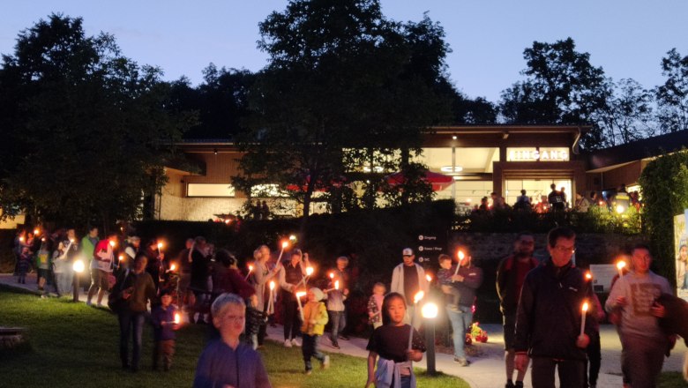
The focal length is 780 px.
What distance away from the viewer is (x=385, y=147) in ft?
72.3

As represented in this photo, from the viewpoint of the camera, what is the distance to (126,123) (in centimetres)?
2923

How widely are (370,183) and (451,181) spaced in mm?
7396

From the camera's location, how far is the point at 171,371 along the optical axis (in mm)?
11883

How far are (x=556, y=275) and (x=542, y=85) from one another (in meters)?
57.9

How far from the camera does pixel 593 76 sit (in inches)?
2419

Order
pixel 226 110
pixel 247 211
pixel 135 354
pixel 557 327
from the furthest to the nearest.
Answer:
pixel 226 110, pixel 247 211, pixel 135 354, pixel 557 327

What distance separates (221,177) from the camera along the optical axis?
39.2 m

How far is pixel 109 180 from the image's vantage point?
94.1 feet

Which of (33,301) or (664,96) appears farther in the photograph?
(664,96)

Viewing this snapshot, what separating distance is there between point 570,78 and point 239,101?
84.1ft

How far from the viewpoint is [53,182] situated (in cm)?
2853

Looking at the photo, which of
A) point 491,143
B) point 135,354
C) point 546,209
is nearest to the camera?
point 135,354

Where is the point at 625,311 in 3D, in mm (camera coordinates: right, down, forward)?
(2898, 1211, 8070)

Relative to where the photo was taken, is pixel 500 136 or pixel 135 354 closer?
pixel 135 354

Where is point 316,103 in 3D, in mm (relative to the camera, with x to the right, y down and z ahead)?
(-756, -2460, 21359)

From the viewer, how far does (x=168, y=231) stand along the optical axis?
34250 millimetres

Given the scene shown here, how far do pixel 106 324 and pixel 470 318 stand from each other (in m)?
7.57

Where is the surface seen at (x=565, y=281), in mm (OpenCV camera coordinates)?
(1814, 718, 6418)

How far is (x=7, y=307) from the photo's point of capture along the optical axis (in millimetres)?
18047

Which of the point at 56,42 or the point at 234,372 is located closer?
the point at 234,372

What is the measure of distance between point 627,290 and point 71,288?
771 inches

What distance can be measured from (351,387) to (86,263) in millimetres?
11063
